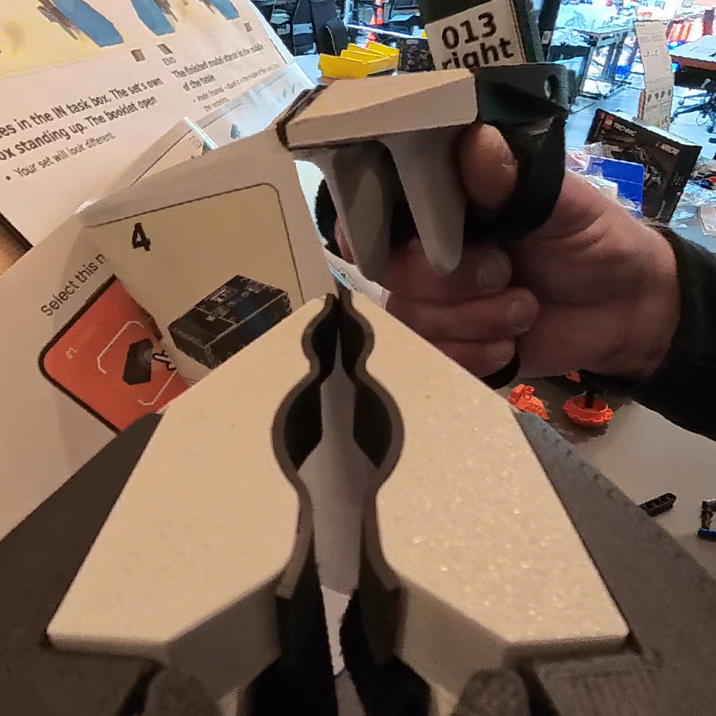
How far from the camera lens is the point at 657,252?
26.9cm

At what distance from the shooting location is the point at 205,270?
0.169m

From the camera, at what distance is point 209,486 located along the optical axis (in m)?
0.081

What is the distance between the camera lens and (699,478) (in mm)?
494

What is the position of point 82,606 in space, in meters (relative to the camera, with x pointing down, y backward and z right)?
(0.028, -0.066, -0.031)

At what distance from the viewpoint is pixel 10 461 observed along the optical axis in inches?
5.96

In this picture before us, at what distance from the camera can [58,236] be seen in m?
0.178

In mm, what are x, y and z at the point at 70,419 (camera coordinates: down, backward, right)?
(17, -165, -80)

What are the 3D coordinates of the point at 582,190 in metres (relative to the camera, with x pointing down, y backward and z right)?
(-0.064, -0.235, 0.086)

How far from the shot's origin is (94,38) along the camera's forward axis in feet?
0.814

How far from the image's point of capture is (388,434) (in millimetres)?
98

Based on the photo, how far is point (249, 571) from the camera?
70mm
